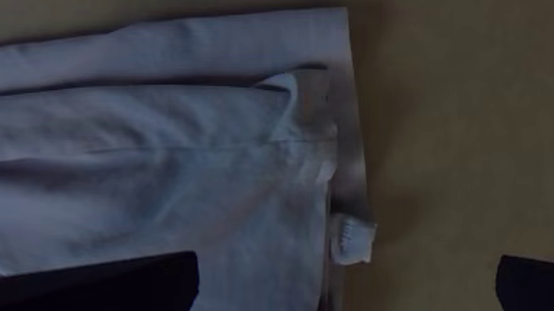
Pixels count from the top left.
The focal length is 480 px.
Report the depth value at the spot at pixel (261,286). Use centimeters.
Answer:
approximately 25.1 cm
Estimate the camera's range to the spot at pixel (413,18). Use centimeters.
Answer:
approximately 25.3 cm
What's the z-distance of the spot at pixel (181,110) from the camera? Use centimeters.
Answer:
approximately 25.7 cm
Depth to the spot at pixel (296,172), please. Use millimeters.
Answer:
approximately 251 mm
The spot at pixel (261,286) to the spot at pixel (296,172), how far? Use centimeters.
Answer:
approximately 6.4 cm
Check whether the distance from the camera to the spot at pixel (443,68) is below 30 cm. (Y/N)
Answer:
Y
